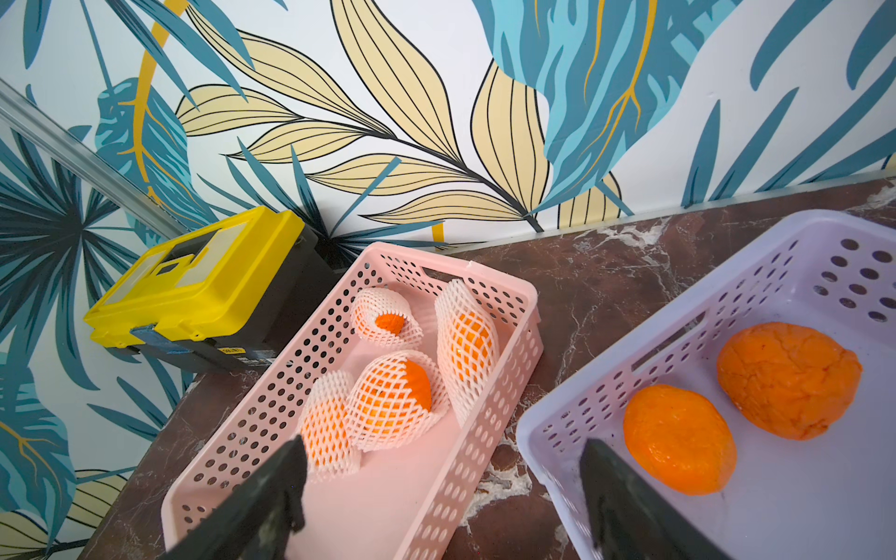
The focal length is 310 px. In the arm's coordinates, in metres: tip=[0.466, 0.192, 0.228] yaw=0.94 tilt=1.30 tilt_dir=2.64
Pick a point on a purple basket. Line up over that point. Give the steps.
Purple basket: at (606, 364)
Going straight down, the gripper lands at: (559, 557)
Gap right in the image ≈ 0.067 m
Gap up in the image ≈ 0.083 m
Image right, in the arm's axes = (cos(yaw), sin(yaw)) = (cos(0.94), sin(0.94)) = (0.590, 0.808)
Image up, in the arm's axes = (-sin(yaw), cos(yaw)) = (-0.808, 0.590)
Move = gap right · image right + gap up · image up = 0.067 · (0.590, 0.808) + 0.083 · (-0.808, 0.590) = (-0.028, 0.103) m
Target = tip + move = (0.466, 0.192) + (-0.028, 0.103) = (0.438, 0.295) m
Distance to move = √((-0.028)² + 0.103²) = 0.107 m
Lined up already (within 0.02 m)? 0.107 ≥ 0.02, so no
